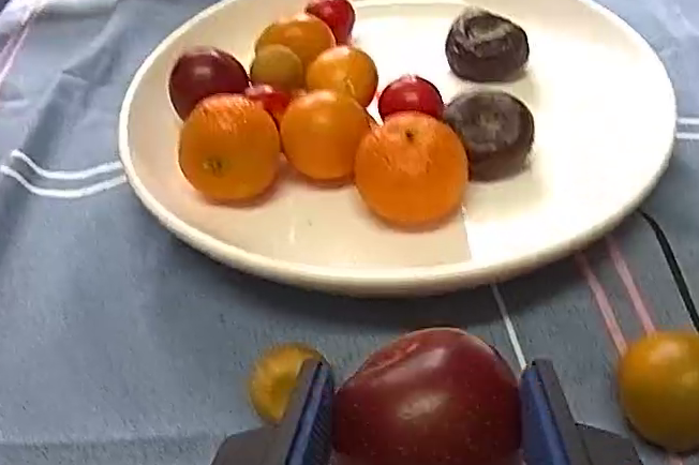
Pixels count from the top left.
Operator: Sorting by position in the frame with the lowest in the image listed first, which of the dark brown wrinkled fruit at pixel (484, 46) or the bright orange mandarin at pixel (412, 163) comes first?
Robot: the bright orange mandarin
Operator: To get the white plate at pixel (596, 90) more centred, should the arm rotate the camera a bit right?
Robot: yes
